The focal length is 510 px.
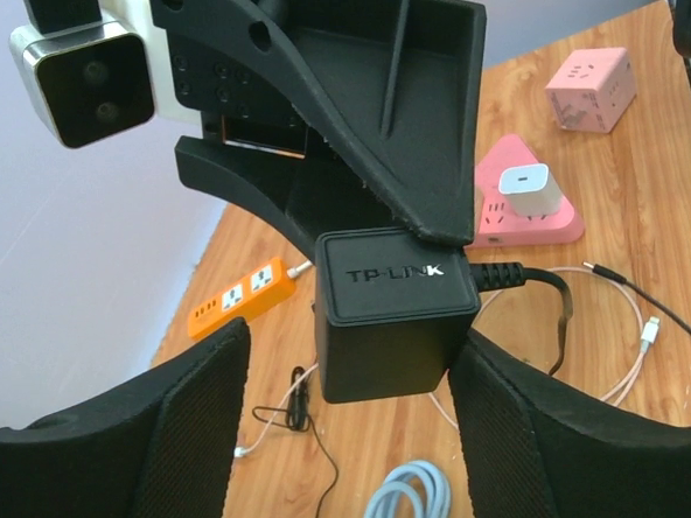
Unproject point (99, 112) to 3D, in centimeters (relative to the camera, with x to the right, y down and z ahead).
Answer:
(-9.6, -5.7, 19.6)

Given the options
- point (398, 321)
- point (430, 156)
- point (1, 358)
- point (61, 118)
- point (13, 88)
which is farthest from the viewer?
point (13, 88)

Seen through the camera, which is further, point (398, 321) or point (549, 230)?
point (549, 230)

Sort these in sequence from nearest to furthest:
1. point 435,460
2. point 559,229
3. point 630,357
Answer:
point 630,357
point 435,460
point 559,229

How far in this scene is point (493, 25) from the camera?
2.341ft

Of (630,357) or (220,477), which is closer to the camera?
(220,477)

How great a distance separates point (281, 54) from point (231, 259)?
26.75 inches

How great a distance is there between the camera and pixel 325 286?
0.361 feet

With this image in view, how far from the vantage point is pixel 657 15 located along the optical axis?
58.1 centimetres

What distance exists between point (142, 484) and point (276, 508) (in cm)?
44.6

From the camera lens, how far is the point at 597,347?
390 mm

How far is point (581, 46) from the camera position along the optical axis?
62.5 cm

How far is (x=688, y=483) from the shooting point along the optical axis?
44mm

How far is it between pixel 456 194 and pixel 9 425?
0.689m

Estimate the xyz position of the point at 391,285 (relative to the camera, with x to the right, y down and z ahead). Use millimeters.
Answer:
(10, 6, 110)

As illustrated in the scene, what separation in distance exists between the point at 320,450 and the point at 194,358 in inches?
15.93

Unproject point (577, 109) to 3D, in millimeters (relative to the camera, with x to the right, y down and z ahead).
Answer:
(238, -154, 514)

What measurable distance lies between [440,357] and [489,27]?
2.347ft

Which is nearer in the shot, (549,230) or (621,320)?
(621,320)

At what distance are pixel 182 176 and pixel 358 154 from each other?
106 mm

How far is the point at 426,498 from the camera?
1.282 ft

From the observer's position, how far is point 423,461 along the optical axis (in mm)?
396

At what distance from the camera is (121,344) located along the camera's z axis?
0.738m
